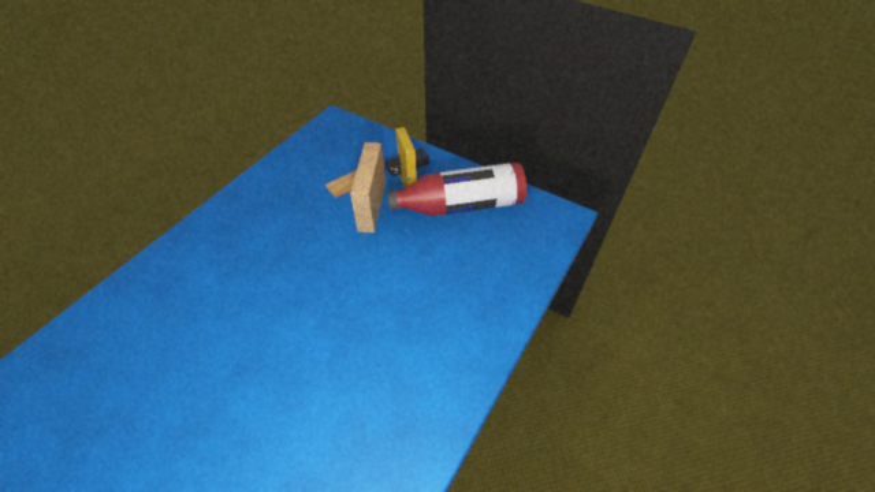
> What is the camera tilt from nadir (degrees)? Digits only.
39
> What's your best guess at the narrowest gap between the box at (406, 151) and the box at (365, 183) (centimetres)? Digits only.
2.7
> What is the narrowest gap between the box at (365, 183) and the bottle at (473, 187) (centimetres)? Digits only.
1.4
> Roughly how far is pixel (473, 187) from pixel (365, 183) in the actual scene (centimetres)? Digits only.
15.9
